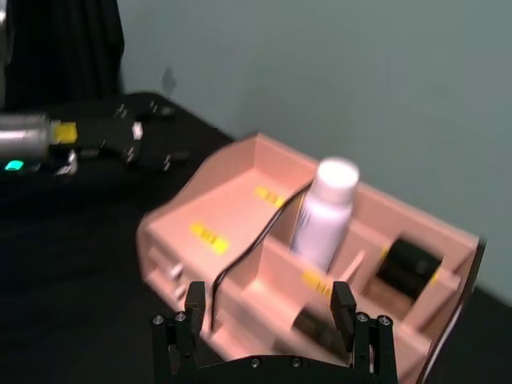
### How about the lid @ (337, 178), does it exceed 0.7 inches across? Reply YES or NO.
YES.

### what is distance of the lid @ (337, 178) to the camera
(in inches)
9.8

